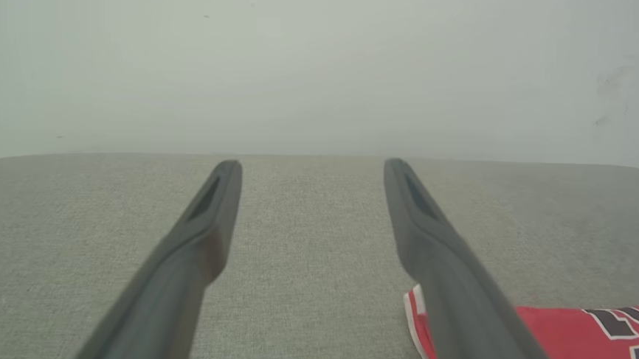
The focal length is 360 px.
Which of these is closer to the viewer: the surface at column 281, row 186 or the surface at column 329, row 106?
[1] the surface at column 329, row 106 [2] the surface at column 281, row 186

2

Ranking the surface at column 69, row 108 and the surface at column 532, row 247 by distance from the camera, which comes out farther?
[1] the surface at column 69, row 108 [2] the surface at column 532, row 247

1

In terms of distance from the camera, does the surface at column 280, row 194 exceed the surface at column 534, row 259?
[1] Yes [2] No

1

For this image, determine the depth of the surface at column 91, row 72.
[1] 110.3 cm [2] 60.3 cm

2

